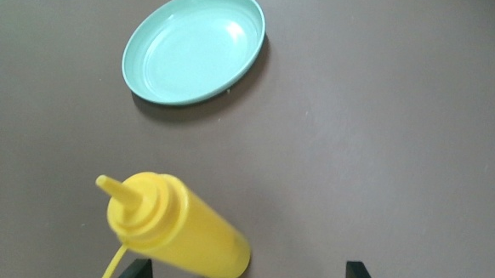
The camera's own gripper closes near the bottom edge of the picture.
(1) Do you know how far the fingertips are from the mint-green plate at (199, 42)? Reply in plain English.
Solution: Straight-line range from the fingertips to the mint-green plate: 36.4 cm.
(2) How far in front of the tool tip does the yellow mustard bottle sit along the tool axis, ignoring sideways offset? Answer in a sentence.
Solution: The axial distance from the jaws to the yellow mustard bottle is 1.3 cm.
(3) Which direction and how far sideways to align the fingertips with the yellow mustard bottle? Answer in a sentence.
Solution: In the left-right direction, the yellow mustard bottle is displaced from the claw by 5.1 cm left.
(4) Does pointing the jaws straight at the yellow mustard bottle require an upward or a downward shift in the gripper camera image? Answer in a sentence.
Solution: To point straight at the yellow mustard bottle, the robot's hand shifts in its camera picture up.
